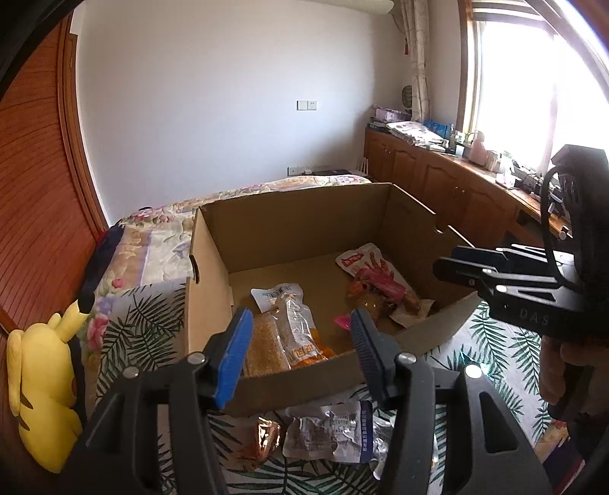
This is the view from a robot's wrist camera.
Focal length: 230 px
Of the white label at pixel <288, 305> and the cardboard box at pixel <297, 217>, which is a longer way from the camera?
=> The cardboard box
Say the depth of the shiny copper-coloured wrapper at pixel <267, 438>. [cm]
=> About 16.5 centimetres
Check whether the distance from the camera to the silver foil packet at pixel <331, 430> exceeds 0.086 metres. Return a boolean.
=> True
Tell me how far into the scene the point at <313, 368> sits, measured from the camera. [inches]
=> About 5.3 inches
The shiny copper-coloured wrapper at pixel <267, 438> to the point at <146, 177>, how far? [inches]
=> About 82.0 inches
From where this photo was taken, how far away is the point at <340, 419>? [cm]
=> About 17.8 centimetres
